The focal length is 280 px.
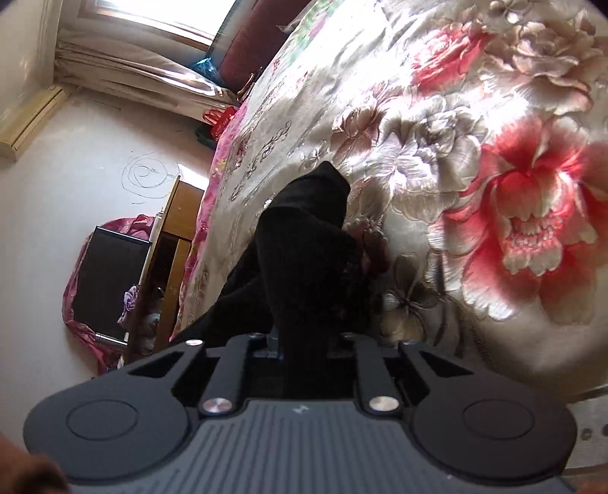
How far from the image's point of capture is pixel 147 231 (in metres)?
1.615

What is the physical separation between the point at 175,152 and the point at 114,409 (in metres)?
2.418

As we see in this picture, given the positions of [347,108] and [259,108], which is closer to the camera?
[347,108]

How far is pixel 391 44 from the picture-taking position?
0.235 m

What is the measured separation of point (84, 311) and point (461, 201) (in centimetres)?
170.0

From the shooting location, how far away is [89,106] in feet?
5.579

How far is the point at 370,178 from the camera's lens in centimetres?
20.9

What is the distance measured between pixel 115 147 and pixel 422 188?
2.343 metres

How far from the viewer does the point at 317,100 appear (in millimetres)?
363

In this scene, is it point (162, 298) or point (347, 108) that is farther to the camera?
point (162, 298)

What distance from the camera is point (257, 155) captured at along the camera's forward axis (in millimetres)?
507

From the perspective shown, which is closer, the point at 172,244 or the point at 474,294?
the point at 474,294

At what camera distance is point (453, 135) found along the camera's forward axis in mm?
147

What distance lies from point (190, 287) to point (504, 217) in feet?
2.439

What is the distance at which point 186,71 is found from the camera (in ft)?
5.693

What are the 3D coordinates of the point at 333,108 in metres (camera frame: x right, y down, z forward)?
(0.041, -0.177, 0.309)

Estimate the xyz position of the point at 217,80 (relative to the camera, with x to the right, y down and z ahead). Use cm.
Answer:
(-63.0, -135.3, 182.6)

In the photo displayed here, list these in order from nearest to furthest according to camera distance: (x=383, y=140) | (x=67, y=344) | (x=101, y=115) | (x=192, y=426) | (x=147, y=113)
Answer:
(x=192, y=426), (x=383, y=140), (x=67, y=344), (x=101, y=115), (x=147, y=113)

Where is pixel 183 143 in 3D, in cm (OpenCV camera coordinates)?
(-98.7, -95.3, 215.2)

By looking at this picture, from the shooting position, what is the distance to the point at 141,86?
172.1 cm

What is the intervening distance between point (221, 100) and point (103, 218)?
1.222m

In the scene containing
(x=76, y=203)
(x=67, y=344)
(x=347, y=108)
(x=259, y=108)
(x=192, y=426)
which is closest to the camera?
(x=192, y=426)

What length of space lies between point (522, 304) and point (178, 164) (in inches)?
92.74
